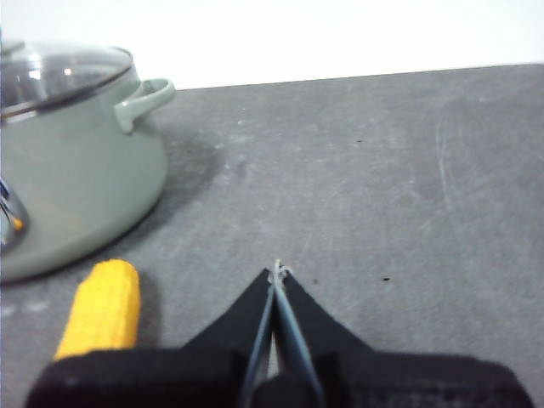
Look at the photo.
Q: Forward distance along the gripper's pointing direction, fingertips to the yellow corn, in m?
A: 0.079 meters
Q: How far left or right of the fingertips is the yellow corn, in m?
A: 0.107 meters to the left
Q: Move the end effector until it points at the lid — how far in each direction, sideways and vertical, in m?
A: 0.242 meters to the left / 0.052 meters up
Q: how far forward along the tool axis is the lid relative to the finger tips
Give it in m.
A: 0.305 meters
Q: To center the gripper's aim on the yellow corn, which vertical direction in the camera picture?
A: Down
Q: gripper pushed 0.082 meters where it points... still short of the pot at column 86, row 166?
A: Yes
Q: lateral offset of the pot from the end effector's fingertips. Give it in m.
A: 0.147 meters to the left
